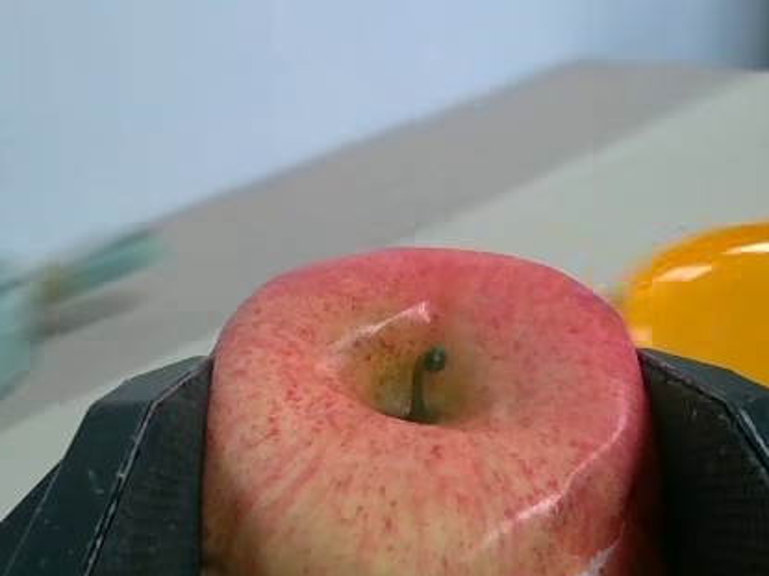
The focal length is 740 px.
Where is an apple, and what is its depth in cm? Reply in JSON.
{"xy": [436, 571], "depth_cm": 6.9}
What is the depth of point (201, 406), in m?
0.088
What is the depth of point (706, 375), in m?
0.080
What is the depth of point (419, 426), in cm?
8.6
